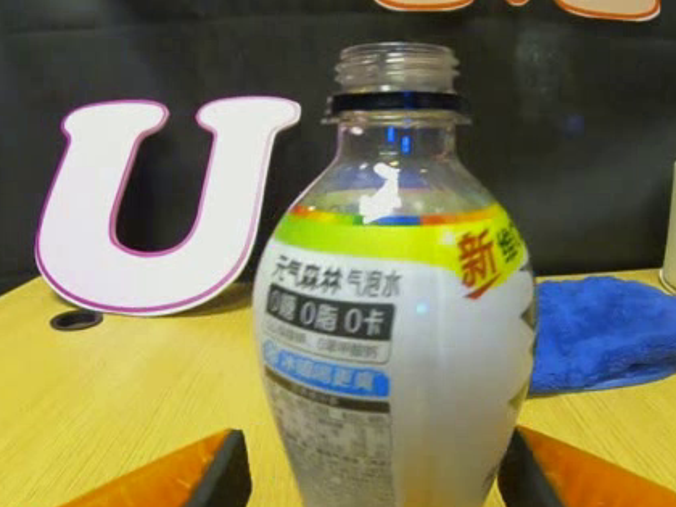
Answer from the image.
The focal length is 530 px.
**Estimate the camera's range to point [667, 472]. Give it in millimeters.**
208 mm or so.

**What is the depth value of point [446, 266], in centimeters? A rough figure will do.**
The camera is 9 cm from point [446, 266].

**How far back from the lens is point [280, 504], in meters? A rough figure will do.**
Around 0.22 m.

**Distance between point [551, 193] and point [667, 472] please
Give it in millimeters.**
436 mm or so.

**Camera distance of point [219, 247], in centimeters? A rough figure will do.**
51 cm from the camera.

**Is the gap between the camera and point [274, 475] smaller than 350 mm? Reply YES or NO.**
YES

